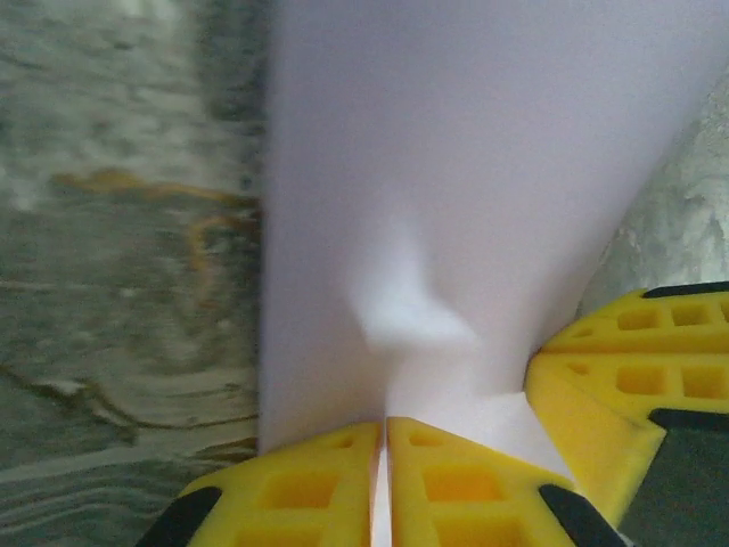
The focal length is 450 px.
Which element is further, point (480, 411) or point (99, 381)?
point (480, 411)

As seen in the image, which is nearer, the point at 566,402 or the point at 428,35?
the point at 428,35

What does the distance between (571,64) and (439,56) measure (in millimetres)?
36

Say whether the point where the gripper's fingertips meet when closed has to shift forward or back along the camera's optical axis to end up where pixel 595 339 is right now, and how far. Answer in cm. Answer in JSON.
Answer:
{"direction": "forward", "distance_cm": 2.5}

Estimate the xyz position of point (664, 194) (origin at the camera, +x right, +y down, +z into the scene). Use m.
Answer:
(0.093, -0.025, 0.140)

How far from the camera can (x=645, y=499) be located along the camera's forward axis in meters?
0.097

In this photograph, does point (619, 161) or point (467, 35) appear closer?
point (467, 35)

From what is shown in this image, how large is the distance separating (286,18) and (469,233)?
0.167 feet

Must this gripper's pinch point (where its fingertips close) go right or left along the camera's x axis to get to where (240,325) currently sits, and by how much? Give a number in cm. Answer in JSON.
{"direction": "left", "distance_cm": 2.0}

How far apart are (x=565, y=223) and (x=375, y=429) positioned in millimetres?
67

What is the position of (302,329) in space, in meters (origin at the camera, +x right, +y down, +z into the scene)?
(-0.011, 0.009, 0.071)

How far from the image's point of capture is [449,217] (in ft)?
0.270

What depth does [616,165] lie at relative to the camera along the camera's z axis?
0.114 metres

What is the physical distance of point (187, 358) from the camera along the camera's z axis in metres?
0.060

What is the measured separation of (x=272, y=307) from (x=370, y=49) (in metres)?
0.039

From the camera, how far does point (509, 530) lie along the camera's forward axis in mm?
57

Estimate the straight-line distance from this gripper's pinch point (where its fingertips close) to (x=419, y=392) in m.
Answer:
0.014

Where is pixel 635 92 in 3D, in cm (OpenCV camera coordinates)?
(6.4, -4.4, 10.7)

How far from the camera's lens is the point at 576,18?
0.271ft

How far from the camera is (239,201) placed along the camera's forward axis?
57mm

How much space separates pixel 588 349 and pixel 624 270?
1.58 inches

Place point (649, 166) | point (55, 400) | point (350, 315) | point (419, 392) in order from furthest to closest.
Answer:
point (649, 166), point (419, 392), point (350, 315), point (55, 400)

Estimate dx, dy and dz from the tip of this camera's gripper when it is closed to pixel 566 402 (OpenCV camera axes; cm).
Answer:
(4.7, -0.3, 1.7)

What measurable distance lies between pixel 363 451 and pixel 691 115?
0.135 m

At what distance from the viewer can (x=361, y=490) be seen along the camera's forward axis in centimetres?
6.3

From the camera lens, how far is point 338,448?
0.249 feet

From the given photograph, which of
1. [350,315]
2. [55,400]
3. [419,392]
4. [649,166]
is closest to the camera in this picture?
[55,400]
